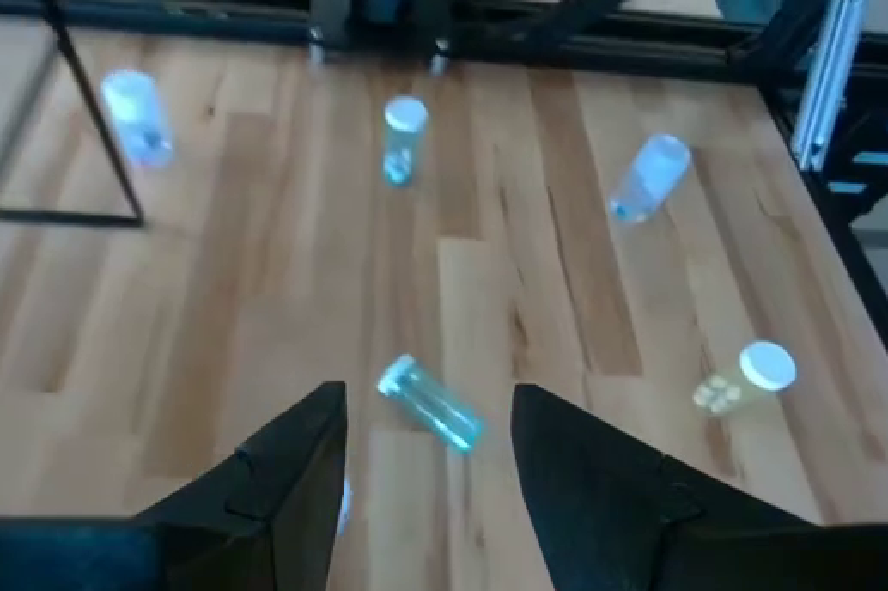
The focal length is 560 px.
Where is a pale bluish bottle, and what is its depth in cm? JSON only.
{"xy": [131, 95], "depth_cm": 35.7}
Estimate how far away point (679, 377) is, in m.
0.362
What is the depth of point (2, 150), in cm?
22.1
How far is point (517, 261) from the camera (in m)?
0.396
